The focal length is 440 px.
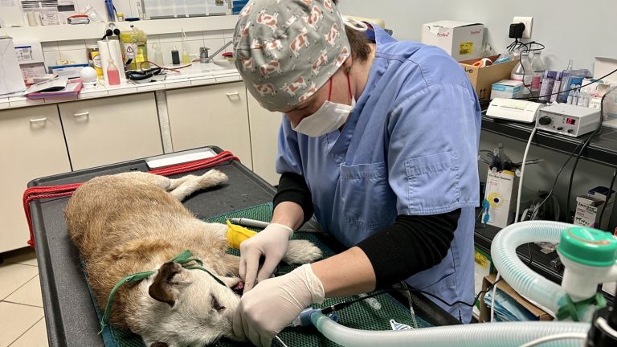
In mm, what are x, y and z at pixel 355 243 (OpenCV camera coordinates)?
(131, 195, 1221)

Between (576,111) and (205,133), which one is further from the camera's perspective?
(205,133)

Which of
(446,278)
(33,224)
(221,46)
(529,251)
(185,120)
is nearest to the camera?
(446,278)

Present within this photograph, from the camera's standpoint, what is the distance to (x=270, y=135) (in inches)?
141

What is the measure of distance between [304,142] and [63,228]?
89cm

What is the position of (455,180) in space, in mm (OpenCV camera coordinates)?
(308, 14, 917)

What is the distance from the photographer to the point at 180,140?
324 cm

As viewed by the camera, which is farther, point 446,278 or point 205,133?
point 205,133

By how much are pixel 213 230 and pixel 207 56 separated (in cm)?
262

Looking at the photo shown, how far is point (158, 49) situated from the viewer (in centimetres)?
355

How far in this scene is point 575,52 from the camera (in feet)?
6.79

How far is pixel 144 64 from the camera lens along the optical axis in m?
3.41

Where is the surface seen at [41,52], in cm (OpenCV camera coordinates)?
(-183, -83, 301)

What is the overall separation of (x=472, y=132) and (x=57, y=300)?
3.57 feet

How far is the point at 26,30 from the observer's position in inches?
120

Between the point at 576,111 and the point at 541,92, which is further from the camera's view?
the point at 541,92

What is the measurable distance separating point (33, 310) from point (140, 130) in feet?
4.22

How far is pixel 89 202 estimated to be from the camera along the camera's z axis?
5.04 ft

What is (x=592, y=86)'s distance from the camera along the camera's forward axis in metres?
1.93

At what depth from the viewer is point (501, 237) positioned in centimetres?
62

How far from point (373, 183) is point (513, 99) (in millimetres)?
1363

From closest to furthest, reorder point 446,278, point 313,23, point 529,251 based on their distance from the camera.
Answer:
point 313,23, point 446,278, point 529,251

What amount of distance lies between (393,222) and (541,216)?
4.50 feet
